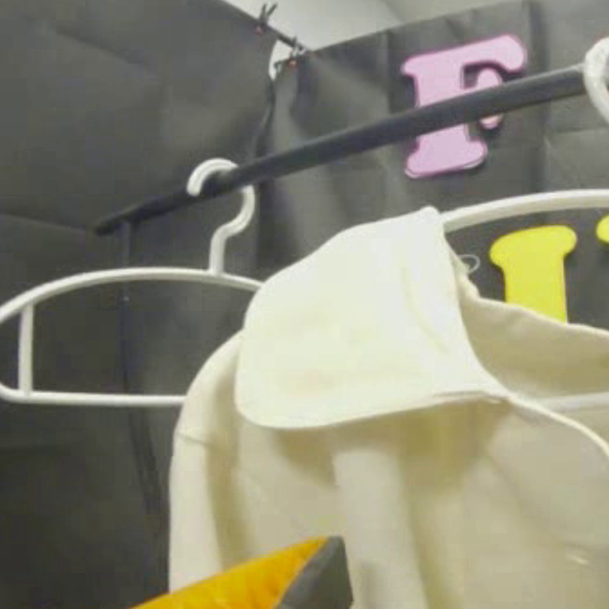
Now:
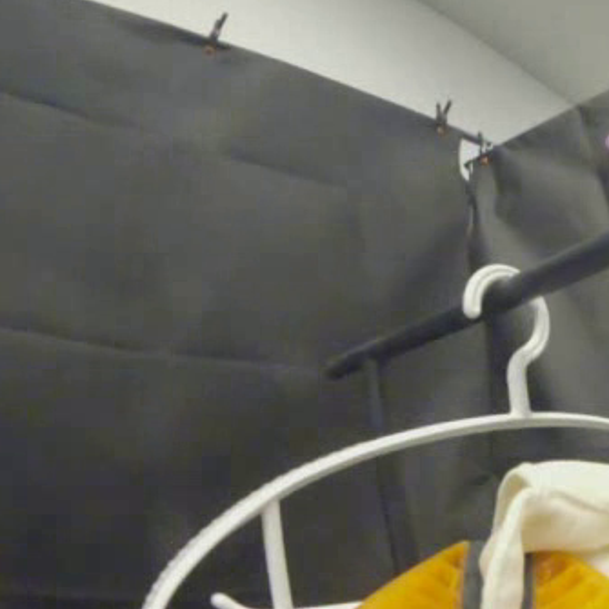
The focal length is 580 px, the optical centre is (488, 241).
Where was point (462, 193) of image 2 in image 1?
[264, 90]
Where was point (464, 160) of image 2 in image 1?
[274, 60]
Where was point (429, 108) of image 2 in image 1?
[255, 8]
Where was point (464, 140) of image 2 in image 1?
[279, 42]
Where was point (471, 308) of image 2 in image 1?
[193, 188]
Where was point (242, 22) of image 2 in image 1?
out of view
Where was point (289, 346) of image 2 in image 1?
[78, 215]
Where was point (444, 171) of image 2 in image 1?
[253, 68]
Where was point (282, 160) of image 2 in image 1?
[106, 44]
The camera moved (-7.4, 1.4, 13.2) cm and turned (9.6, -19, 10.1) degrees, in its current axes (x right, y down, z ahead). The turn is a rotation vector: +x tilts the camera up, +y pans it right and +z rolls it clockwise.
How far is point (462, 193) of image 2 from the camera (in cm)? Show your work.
Same point in image 1: (264, 90)
Lens distortion: too large to triangulate
Depth by eye: about 142.7 cm
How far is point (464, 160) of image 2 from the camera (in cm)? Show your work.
Same point in image 1: (274, 60)
Lens distortion: too large to triangulate
Depth by eye: about 154.1 cm
